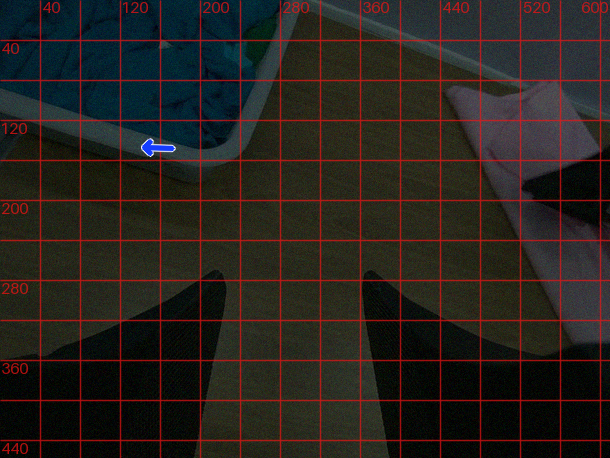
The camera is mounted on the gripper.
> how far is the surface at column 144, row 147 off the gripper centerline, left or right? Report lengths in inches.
About 4.3 in to the left.
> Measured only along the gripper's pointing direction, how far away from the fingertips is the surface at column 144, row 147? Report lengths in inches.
5.2 in from the fingertips.
